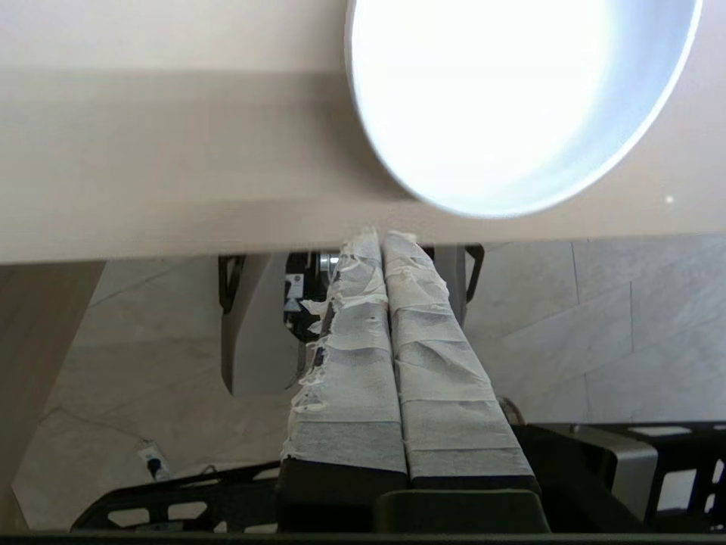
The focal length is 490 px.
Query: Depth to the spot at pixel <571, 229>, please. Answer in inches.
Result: About 10.6 in.
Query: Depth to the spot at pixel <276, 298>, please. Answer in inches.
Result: About 39.1 in.
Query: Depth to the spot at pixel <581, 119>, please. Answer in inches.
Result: About 7.7 in.
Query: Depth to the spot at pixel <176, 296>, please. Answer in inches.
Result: About 46.7 in.
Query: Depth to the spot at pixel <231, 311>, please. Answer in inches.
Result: About 40.1 in.
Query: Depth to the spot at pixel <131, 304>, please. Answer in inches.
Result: About 45.9 in.
